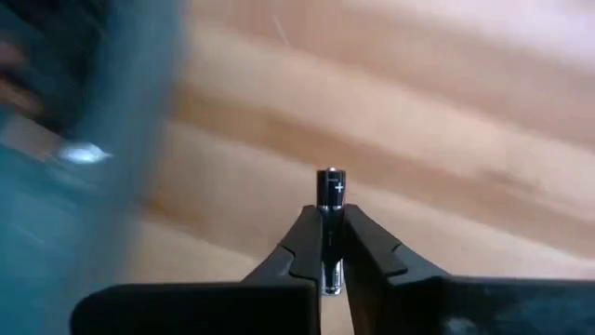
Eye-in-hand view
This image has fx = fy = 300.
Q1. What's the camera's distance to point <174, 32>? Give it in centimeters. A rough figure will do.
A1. 13 cm

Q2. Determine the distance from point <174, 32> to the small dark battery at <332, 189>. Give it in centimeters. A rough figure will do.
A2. 9 cm

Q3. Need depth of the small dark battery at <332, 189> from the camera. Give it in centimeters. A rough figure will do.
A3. 10 cm

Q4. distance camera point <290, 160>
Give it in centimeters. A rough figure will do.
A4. 13 cm

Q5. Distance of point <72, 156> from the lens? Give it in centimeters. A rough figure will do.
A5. 13 cm

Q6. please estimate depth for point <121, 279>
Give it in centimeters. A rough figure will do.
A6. 13 cm

